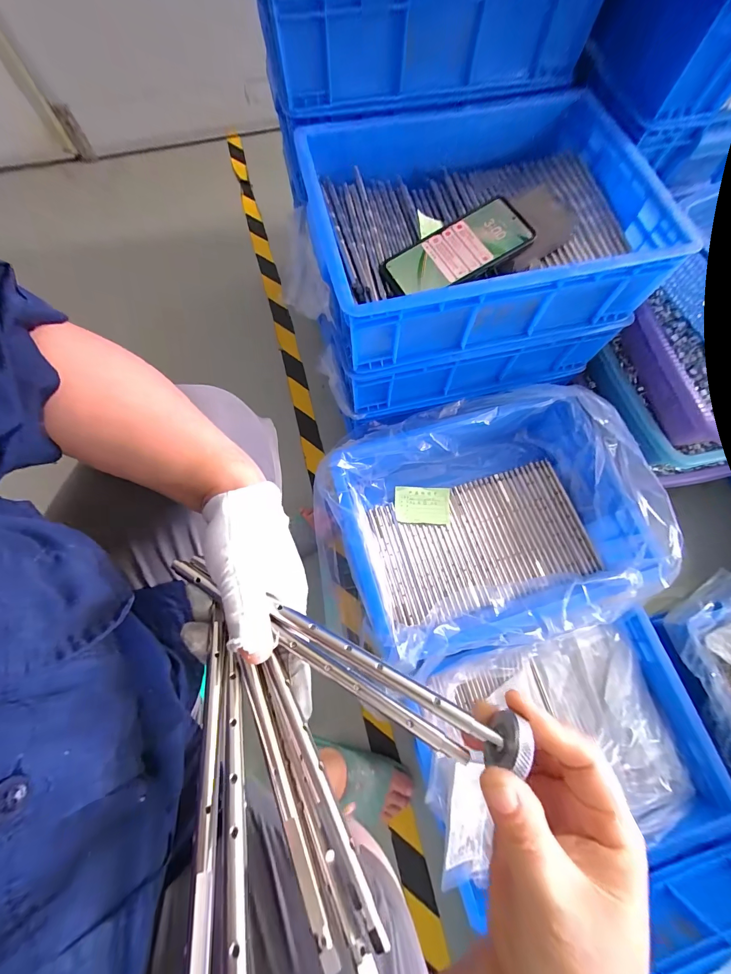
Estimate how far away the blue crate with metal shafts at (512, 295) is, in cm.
45.5
